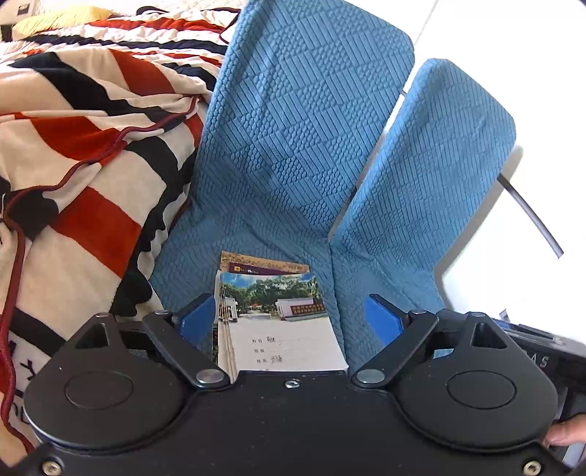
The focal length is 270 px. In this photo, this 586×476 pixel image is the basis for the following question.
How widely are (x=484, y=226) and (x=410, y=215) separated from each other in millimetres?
308

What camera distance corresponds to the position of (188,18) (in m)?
0.888

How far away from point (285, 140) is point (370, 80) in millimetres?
225

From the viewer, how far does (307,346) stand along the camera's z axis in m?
0.405

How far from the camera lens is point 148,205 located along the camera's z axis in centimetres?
37.7

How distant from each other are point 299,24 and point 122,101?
380 mm

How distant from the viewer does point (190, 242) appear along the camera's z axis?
20.64 inches

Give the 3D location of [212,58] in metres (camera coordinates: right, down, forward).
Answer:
(-0.296, -0.600, 0.786)

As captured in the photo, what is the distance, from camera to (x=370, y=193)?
0.602 metres

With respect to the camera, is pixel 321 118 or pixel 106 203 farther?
pixel 321 118

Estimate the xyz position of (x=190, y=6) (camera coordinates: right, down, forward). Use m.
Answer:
(-0.517, -1.084, 0.914)

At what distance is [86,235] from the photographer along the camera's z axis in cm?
26.1

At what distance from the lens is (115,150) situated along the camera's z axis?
347mm

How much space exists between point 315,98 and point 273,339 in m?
0.462

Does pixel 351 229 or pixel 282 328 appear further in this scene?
pixel 351 229

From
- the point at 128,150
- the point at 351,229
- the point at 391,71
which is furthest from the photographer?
the point at 351,229

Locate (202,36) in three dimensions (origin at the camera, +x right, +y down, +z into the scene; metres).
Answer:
(-0.399, -0.811, 0.884)

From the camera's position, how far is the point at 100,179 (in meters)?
0.309

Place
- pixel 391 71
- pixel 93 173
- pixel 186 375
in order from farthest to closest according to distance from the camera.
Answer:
pixel 391 71
pixel 93 173
pixel 186 375

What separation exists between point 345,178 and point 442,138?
0.821ft

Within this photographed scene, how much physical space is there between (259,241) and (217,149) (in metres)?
0.224

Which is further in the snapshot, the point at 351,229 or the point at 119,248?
the point at 351,229

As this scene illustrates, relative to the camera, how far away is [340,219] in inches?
26.39
